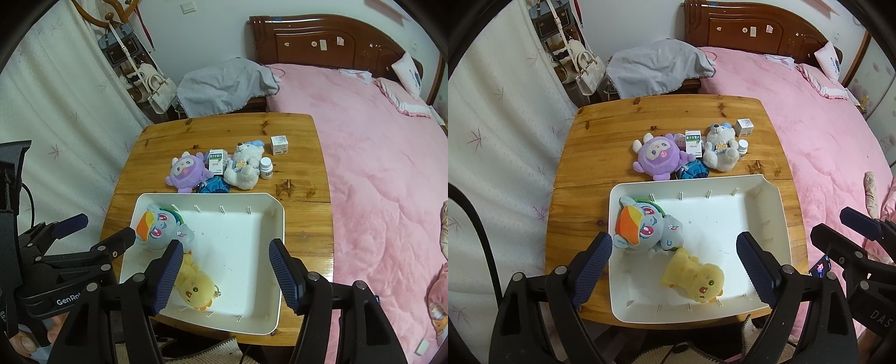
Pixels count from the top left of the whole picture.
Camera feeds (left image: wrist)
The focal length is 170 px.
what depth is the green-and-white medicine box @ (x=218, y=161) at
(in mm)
Roughly 396 millimetres.

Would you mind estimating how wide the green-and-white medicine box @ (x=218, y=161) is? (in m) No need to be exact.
Best guess: 0.04 metres.

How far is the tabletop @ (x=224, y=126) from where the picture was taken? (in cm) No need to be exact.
Looks like 52 centimetres.

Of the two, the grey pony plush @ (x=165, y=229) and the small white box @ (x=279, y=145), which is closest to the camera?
The grey pony plush is the nearer one.

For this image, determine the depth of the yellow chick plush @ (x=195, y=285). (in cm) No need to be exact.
About 28 centimetres.

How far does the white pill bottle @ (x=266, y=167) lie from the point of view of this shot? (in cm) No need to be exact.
37 centimetres from the camera.

